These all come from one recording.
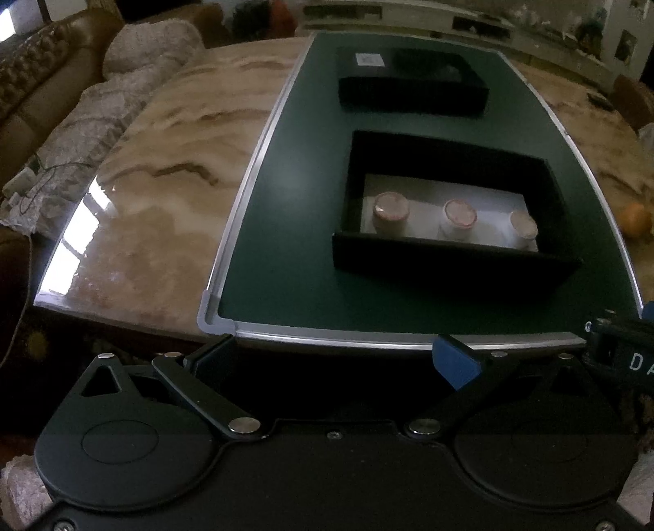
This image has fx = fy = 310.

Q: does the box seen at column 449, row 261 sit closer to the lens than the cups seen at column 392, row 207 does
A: Yes.
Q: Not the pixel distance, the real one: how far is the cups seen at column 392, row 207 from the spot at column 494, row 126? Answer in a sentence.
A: The 3D distance between the cups seen at column 392, row 207 and the spot at column 494, row 126 comes to 30.8 centimetres.
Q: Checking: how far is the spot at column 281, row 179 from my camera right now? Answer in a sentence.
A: The depth of the spot at column 281, row 179 is 37.4 centimetres.
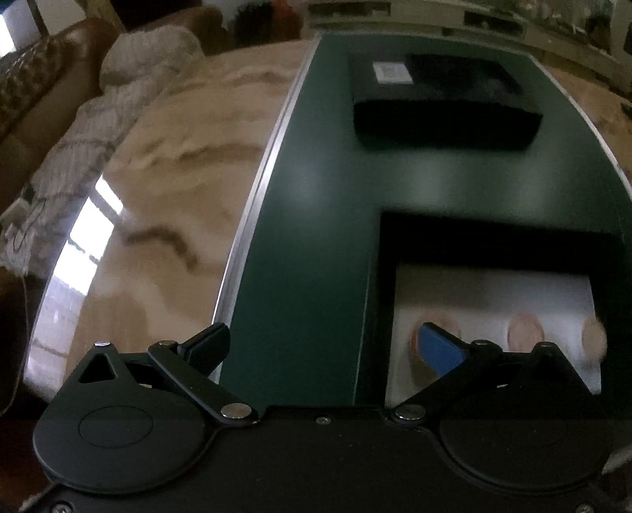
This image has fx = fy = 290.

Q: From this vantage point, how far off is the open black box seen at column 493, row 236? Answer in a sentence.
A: The camera sees the open black box seen at column 493, row 236 at a depth of 21.0 centimetres.
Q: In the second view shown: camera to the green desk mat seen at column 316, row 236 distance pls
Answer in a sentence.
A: The camera is separated from the green desk mat seen at column 316, row 236 by 28.1 centimetres.
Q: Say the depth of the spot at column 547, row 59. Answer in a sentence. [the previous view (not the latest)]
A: The camera sees the spot at column 547, row 59 at a depth of 137.9 centimetres.
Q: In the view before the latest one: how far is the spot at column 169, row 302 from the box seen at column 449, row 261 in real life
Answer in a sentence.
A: As the crow flies, the box seen at column 449, row 261 to the spot at column 169, row 302 is 29.5 centimetres.
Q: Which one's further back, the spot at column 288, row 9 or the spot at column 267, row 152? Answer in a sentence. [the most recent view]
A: In terms of distance to the camera, between the spot at column 288, row 9 and the spot at column 267, row 152 the larger belongs to the spot at column 288, row 9.
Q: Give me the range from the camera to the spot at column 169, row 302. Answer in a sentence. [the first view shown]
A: Measured from the camera, the spot at column 169, row 302 is 30.3 centimetres away.
